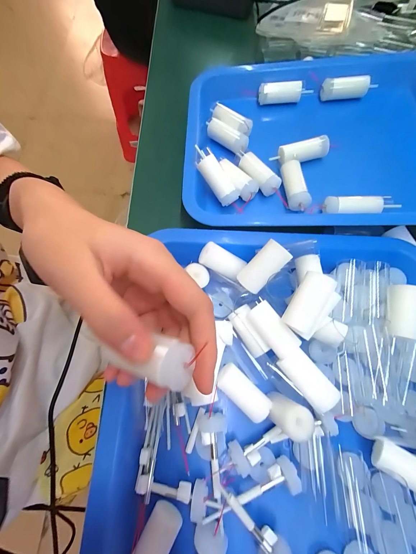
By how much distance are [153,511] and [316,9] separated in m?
0.622

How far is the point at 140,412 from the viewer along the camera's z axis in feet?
0.544

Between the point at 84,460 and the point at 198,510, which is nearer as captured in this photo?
the point at 198,510

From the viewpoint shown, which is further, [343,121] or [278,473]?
[343,121]

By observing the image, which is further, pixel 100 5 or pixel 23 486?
pixel 100 5

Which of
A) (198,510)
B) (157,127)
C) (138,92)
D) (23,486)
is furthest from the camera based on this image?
(138,92)

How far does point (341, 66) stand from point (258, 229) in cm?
24.4

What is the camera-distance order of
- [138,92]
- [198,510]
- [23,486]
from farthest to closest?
[138,92], [23,486], [198,510]

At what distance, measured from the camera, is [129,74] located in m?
0.855

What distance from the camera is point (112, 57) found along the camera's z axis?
0.836m

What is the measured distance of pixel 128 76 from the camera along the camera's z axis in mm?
863

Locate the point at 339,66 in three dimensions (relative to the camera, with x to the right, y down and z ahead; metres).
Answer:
(0.155, -0.248, 0.269)

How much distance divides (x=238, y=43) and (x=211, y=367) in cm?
48.5

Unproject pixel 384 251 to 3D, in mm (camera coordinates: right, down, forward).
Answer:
(155, -22, 200)

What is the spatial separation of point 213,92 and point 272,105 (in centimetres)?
7.6

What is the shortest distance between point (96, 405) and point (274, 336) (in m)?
0.287

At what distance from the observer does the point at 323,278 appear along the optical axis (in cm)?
14.9

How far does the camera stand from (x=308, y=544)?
0.503 ft

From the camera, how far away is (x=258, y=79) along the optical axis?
274mm

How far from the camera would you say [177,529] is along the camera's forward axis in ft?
0.478

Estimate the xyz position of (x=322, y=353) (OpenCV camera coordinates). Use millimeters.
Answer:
(95, 63, 189)

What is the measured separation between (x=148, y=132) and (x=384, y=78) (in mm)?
494

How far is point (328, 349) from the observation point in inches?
7.40
